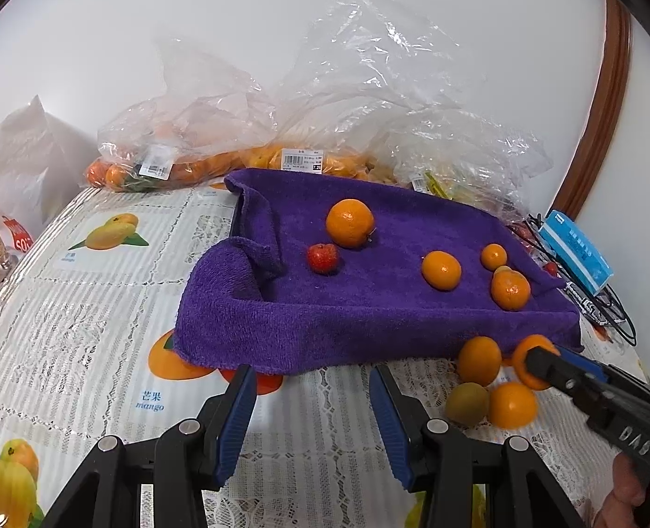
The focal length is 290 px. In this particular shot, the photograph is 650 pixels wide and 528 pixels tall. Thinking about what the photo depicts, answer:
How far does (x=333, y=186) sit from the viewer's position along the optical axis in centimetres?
31.1

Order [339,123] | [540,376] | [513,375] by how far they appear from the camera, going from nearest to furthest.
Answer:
[540,376], [513,375], [339,123]

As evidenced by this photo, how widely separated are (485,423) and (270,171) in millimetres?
299

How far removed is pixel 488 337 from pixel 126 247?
11.81 inches

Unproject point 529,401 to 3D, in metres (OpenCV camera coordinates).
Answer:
(0.132, 0.082, 0.132)

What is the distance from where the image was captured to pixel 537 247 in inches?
13.44

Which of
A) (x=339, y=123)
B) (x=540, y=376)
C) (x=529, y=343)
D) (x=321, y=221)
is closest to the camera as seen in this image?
(x=540, y=376)

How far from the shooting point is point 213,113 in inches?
9.69

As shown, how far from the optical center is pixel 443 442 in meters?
0.062

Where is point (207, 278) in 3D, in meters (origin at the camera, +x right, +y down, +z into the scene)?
(-0.064, 0.007, 0.146)

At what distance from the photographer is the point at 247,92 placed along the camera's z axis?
23.2 cm

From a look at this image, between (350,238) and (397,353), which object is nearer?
(397,353)

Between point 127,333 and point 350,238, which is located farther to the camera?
point 350,238

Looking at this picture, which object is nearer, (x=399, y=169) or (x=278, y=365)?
(x=278, y=365)

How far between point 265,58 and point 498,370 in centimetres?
47.4

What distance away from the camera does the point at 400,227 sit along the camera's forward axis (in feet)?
1.043

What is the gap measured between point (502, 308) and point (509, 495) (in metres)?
0.230

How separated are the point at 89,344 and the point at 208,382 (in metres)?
0.088

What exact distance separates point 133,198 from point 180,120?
0.105 meters

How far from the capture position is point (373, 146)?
1.165 feet

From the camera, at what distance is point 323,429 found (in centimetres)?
13.0

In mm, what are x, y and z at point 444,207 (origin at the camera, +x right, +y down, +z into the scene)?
(155, -77, 347)

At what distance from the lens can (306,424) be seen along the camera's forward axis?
13.0 centimetres
